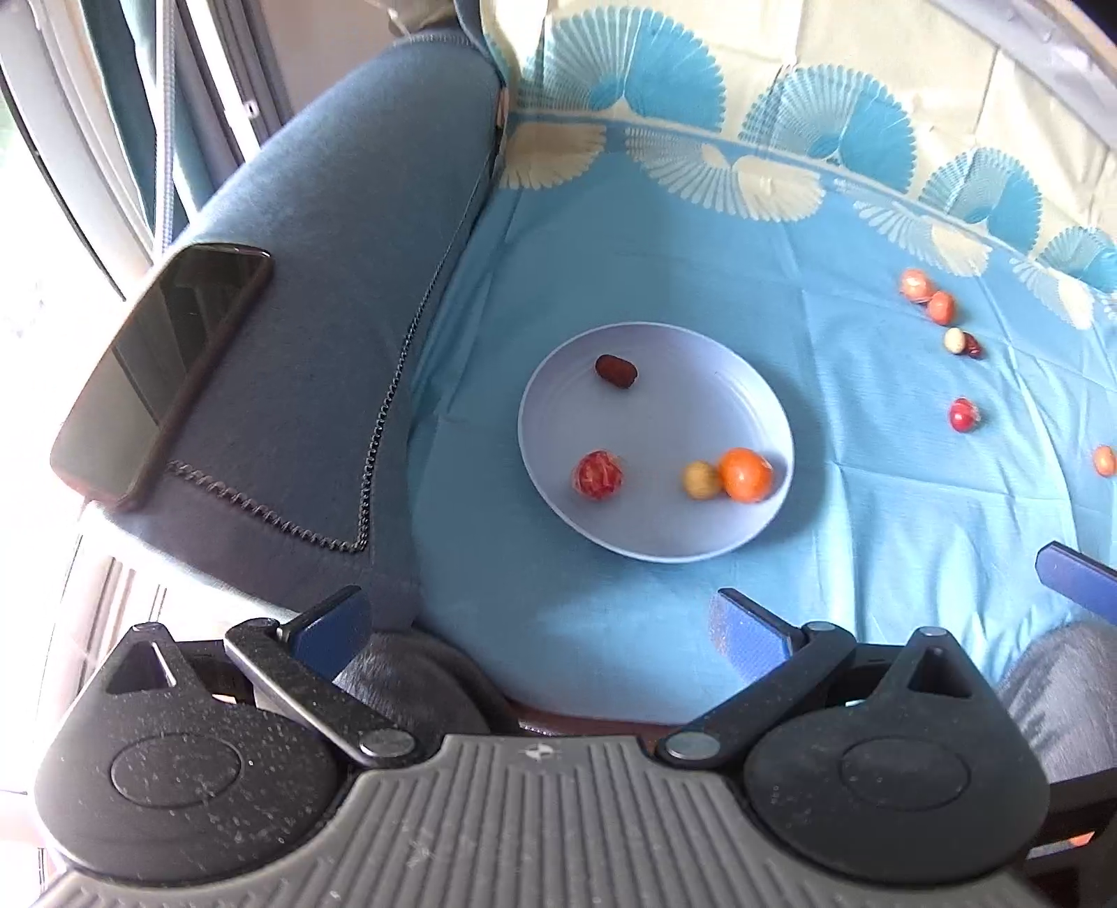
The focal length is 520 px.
If the white plate at pixel 696,401 and the red fruit at pixel 599,474 were each packed in a box cut exactly to size, which box would the white plate at pixel 696,401 go into, the bigger box or the smaller box?
the bigger box
If claim one is that the white plate at pixel 696,401 is narrower than the red fruit at pixel 599,474 and claim two is that the white plate at pixel 696,401 is wider than the red fruit at pixel 599,474, which is accurate, claim one or claim two?
claim two
